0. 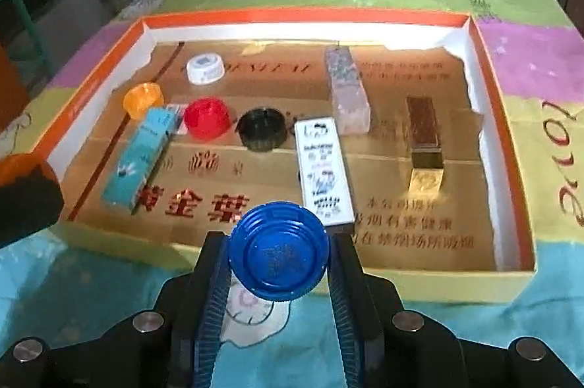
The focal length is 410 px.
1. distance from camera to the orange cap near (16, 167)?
Approximately 12.3 centimeters.
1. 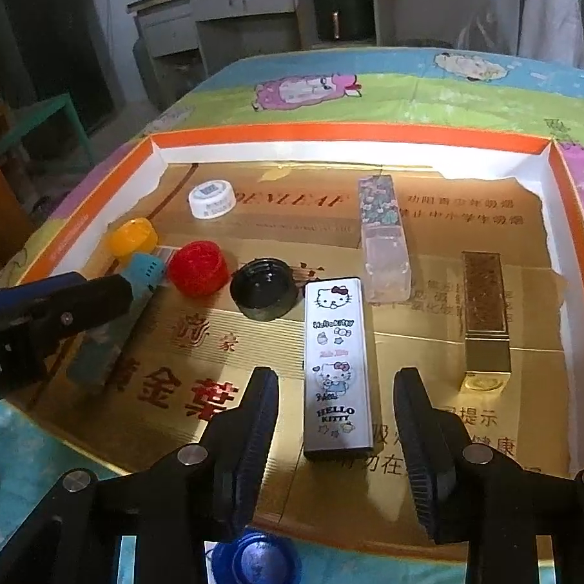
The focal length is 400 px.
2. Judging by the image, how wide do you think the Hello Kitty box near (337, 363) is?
Approximately 2.5 centimeters.
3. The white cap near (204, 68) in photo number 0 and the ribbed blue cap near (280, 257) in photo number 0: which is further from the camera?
The white cap.
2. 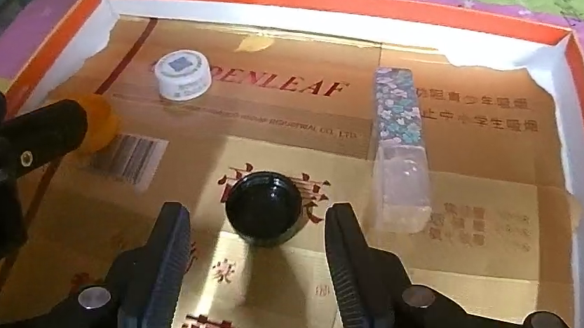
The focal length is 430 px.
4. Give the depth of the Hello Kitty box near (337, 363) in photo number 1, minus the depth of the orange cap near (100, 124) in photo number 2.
-5.3 centimeters.
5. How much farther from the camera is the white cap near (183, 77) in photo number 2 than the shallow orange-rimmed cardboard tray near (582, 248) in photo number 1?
6.1 centimeters.
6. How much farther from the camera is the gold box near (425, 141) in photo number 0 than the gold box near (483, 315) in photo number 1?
7.2 centimeters.
